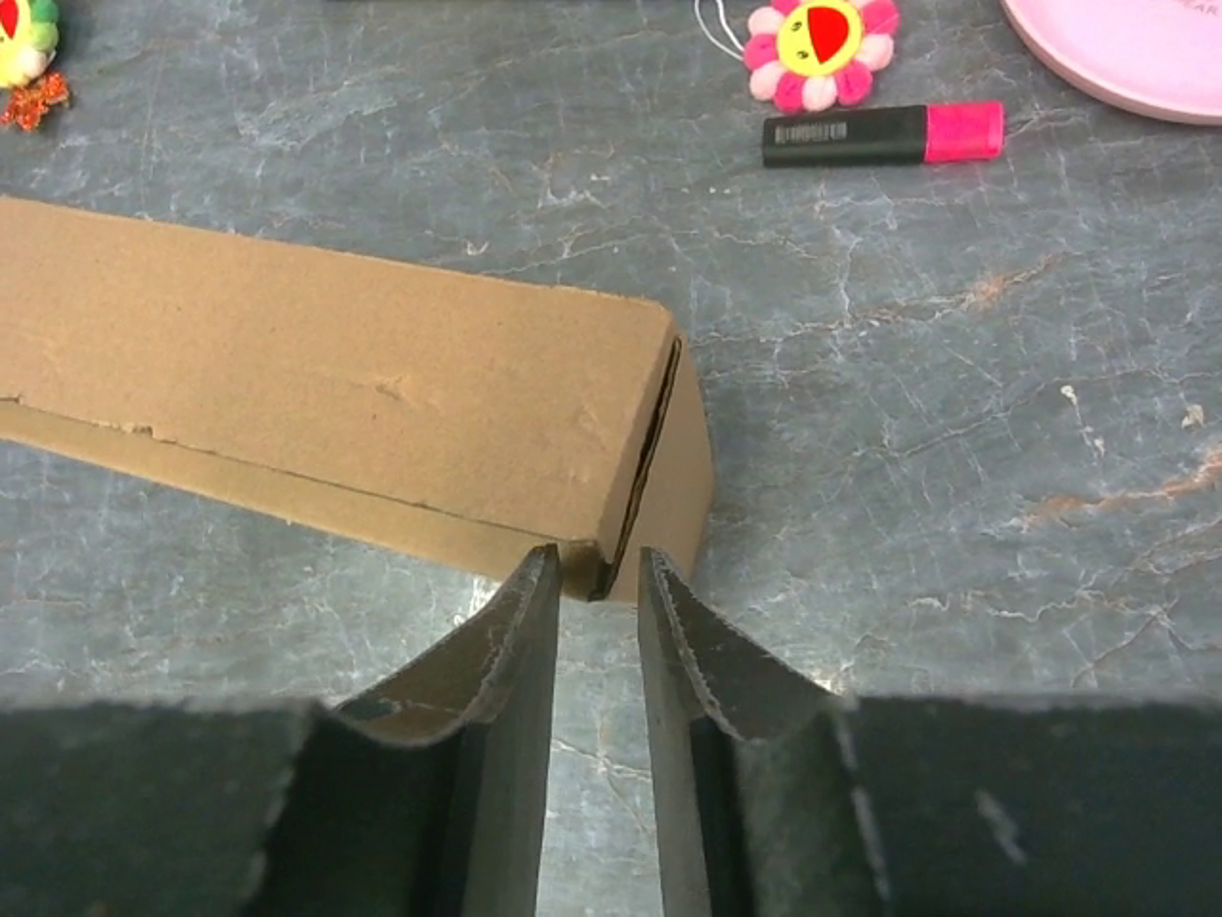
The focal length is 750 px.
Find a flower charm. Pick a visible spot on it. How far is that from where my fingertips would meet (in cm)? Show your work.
Where the fingertips would meet: at (598, 565), depth ≈ 14.9 cm
Flower charm: at (812, 56), depth ≈ 35.1 cm
Forward = object depth - fingertip depth = 35.1 - 14.9 = 20.2 cm
Right of the fingertips ≈ 9.9 cm
Down from the fingertips ≈ -21.2 cm
Straight-line distance = √(forward² + right² + down²) = √(20.2² + 9.9² + (-21.2)²) = 30.9 cm
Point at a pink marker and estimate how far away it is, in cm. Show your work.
Location: (961, 132)
Edge pixels: (762, 143), (1004, 130)
Size in the image = √((1004 - 762)² + (143 - 130)²) = 242 px
Actual size ≈ 10.5 cm
Distance = focal length · actual size / size in the image = 750 · 10.5 / 242 = 32.5 cm
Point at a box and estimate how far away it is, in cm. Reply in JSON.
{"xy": [464, 421], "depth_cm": 15.7}
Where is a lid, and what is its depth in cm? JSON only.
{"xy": [1142, 56], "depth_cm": 33.4}
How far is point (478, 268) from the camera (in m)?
0.378
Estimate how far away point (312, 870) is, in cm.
3.4
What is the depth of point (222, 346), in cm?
17.3
